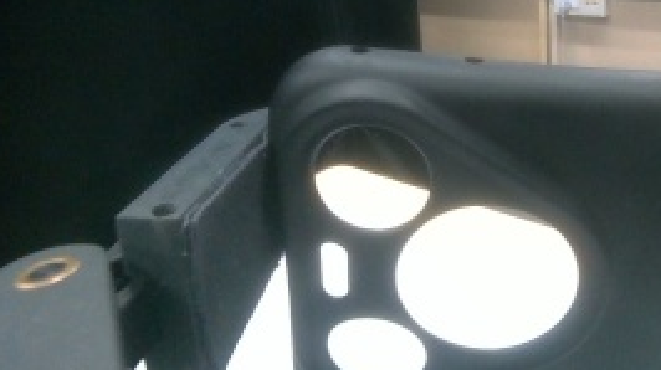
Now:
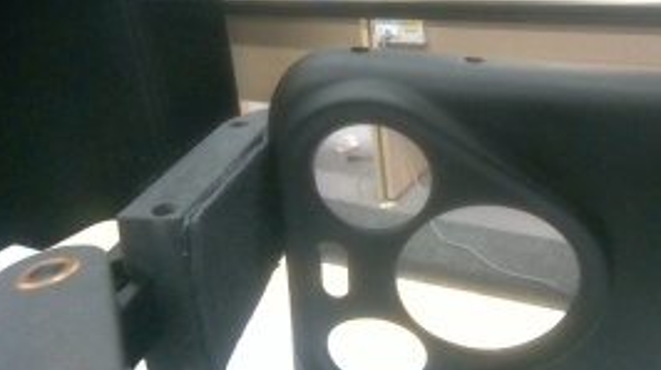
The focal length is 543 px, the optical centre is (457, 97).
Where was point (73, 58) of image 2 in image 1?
[286, 21]
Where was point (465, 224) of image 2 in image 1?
hidden
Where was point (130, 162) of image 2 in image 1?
hidden
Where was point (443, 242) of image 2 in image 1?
hidden
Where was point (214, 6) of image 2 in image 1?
out of view
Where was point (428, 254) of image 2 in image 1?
hidden
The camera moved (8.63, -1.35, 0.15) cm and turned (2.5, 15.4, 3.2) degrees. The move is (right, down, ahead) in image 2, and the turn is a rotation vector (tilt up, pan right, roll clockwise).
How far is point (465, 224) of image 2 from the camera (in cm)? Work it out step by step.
Same point in image 1: hidden, so can't triangulate
Estimated depth ≈ 181.2 cm
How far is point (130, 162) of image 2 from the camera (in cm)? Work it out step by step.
Same point in image 1: hidden, so can't triangulate
Estimated depth ≈ 151.7 cm
